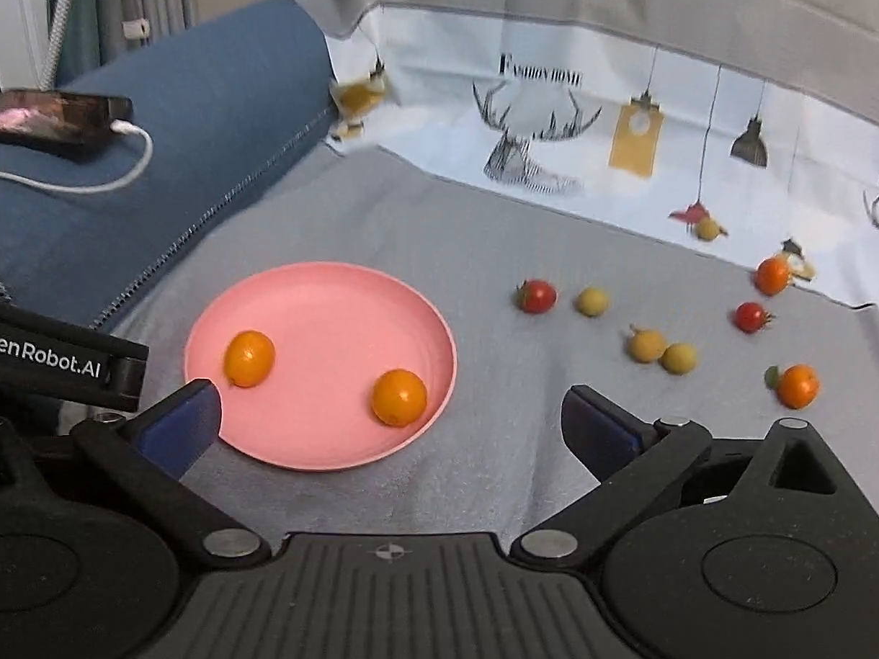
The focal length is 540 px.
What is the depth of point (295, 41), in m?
0.629
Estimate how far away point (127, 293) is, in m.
0.407
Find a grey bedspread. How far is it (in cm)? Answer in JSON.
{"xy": [495, 465], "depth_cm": 34.5}
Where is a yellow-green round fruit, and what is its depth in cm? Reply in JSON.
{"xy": [591, 302], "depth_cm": 46.2}
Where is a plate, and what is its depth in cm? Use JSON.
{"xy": [338, 325], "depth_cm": 43.1}
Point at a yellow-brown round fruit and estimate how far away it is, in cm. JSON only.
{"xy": [679, 358], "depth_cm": 40.3}
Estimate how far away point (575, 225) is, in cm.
57.5
